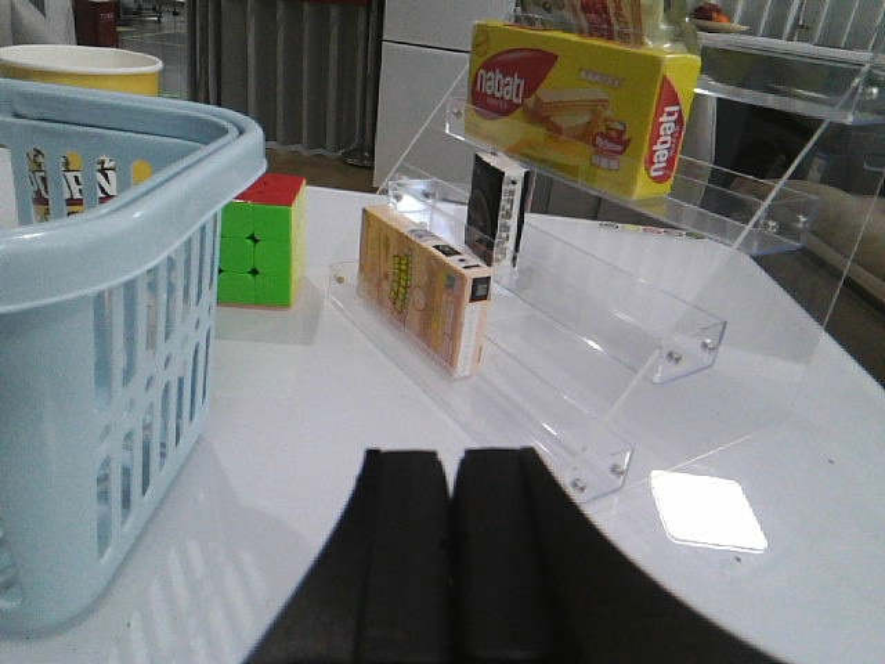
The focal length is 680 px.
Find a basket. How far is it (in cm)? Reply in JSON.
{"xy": [97, 235], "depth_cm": 20.0}
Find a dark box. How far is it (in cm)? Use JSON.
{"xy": [498, 208], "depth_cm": 48.5}
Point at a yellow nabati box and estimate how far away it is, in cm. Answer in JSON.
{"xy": [581, 97], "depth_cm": 46.8}
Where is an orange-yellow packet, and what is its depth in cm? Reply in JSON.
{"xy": [418, 284], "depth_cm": 51.3}
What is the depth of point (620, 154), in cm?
45.0
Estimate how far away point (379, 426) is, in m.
0.442
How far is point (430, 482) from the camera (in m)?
0.101
